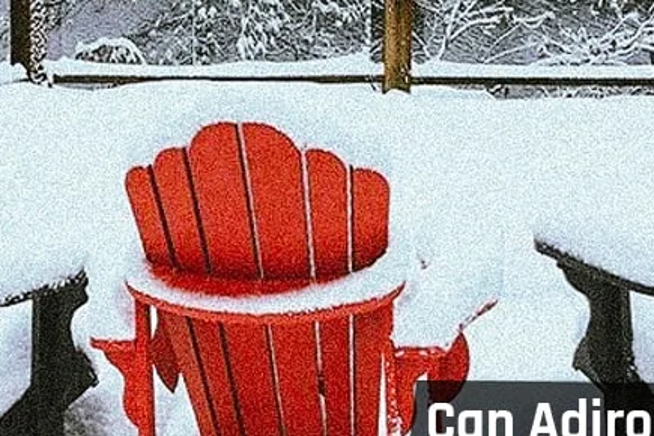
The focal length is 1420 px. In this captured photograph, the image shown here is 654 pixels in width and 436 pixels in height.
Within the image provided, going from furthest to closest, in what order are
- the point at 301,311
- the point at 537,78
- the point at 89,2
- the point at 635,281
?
the point at 89,2, the point at 537,78, the point at 635,281, the point at 301,311

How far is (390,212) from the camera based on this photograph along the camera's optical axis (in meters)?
2.15

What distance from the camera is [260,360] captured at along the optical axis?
2.28 metres

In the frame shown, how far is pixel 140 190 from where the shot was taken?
6.88 feet

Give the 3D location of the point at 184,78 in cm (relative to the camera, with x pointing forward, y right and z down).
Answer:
(639, -65, -63)

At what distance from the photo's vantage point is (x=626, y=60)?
11279 millimetres

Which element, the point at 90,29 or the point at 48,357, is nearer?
the point at 48,357

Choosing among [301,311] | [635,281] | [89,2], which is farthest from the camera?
[89,2]

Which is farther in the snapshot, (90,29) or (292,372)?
(90,29)

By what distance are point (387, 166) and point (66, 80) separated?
429cm

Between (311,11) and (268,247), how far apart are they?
8.34m

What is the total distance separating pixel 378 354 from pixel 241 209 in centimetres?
37

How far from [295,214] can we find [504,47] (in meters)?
8.89

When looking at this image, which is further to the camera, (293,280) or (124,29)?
(124,29)

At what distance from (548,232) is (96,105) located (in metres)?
3.58

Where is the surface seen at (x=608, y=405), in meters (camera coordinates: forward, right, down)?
(2.77, 0.54, 0.36)

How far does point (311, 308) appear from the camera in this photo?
205 centimetres

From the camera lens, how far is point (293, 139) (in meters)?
2.04

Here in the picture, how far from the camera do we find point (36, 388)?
268 cm

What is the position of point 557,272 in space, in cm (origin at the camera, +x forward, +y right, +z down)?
(393, 64, 15)

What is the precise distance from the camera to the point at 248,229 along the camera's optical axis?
2.09m

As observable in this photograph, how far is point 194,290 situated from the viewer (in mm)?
2085

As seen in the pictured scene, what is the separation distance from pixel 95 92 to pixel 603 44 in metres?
5.59
